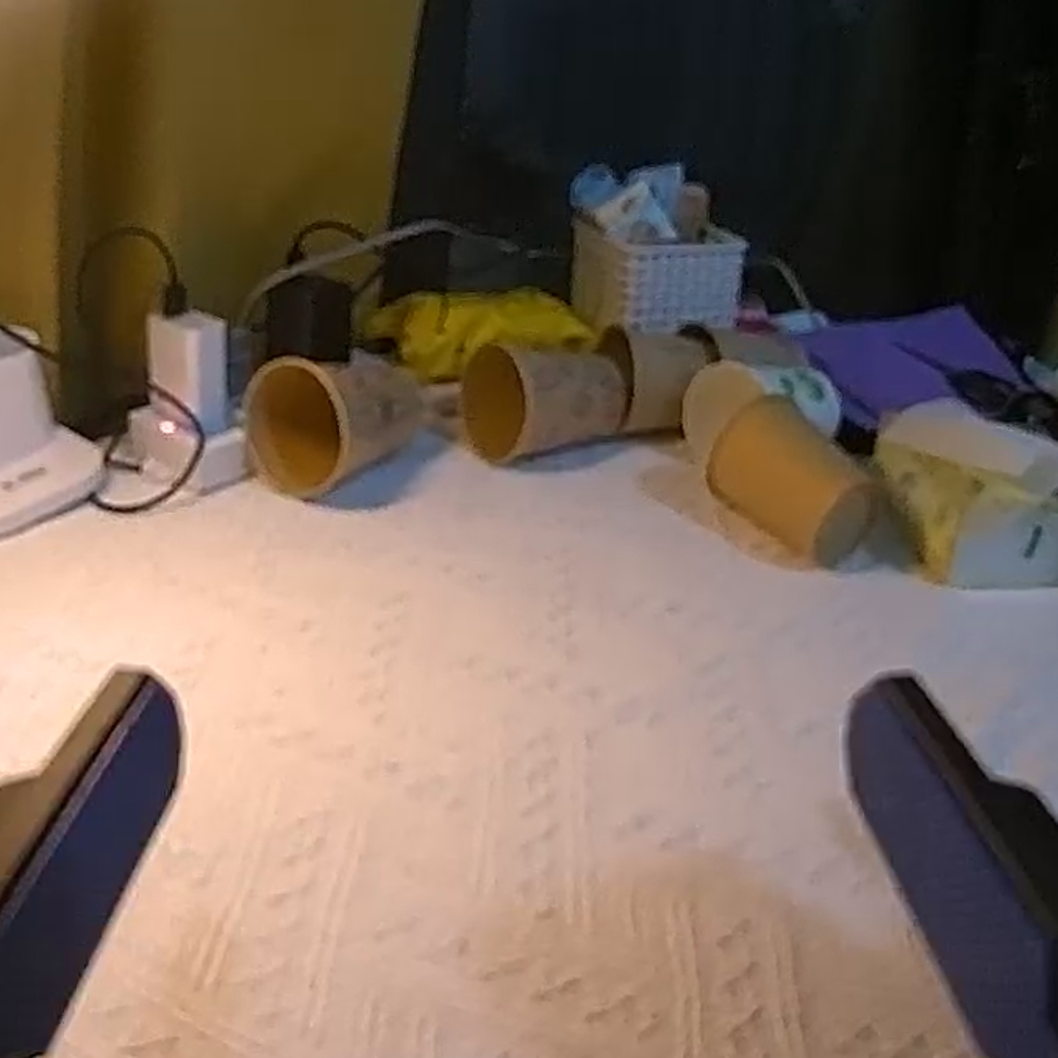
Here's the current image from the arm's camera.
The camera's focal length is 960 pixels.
- To grasp the plain brown paper cup @ (779, 472), what opening width is needed?
[A] 2.3 inches
[B] 3.8 inches
- [A] 2.3 inches
- Tell me the width of the plain tan paper cup @ (319, 422) in the real world.
[A] 5.4 inches
[B] 24.1 inches
[C] 11.5 inches
[D] 2.6 inches
- [D] 2.6 inches
- Figure out whether the plain brown paper cup @ (779, 472) or the white table cloth is nearer the camera.
[A] the white table cloth
[B] the plain brown paper cup
- [A] the white table cloth
- In three-dimensional space, how far apart are the plain brown paper cup @ (779, 472) and the plain tan paper cup @ (319, 422)?
[A] 9.8 inches
[B] 20.9 inches
- [A] 9.8 inches
- how big is the plain brown paper cup @ (779, 472) lengthwise
[A] 2.4 inches
[B] 5.8 inches
[C] 3.7 inches
[D] 9.0 inches
- [C] 3.7 inches
- Need to know how long the plain tan paper cup @ (319, 422) is before moving on.
[A] 3.8 inches
[B] 0.9 inches
[C] 1.9 inches
- [A] 3.8 inches
- How far is the white basket from where the picture was taken?
[A] 25.0 inches
[B] 17.6 inches
- [A] 25.0 inches
